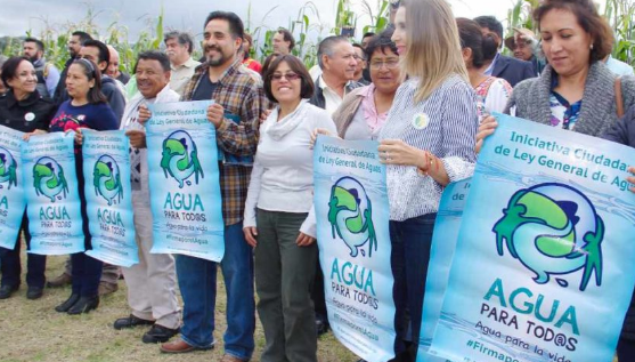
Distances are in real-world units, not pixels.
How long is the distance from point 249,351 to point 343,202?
1.55 meters

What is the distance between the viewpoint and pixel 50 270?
24.3 feet

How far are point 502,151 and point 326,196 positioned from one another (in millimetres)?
1196

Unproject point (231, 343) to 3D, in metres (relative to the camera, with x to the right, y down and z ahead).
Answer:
(-0.54, 1.03, 4.46)

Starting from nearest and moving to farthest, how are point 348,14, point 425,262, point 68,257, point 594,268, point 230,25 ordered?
point 594,268 → point 425,262 → point 230,25 → point 68,257 → point 348,14

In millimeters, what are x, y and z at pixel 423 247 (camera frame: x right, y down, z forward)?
(490, 305, 3210)

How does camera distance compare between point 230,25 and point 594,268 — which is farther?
point 230,25

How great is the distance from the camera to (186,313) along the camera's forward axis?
4797 mm

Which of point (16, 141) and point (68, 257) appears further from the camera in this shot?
point (68, 257)

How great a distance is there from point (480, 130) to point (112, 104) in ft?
14.0

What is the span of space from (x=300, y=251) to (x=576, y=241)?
1.84 m

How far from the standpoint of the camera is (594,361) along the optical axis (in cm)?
240

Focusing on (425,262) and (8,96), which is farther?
(8,96)

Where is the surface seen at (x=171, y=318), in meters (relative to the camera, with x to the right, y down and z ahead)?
(-1.08, 1.01, 5.20)

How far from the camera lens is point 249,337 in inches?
176

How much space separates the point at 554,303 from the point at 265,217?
1.99m

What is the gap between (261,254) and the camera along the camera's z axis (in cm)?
411

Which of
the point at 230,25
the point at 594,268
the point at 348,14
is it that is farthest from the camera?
the point at 348,14

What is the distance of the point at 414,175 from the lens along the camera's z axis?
10.4 ft

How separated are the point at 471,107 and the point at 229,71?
6.27 feet

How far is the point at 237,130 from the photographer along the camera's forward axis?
4.27m

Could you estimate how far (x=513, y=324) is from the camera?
2.54 metres

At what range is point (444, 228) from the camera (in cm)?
310
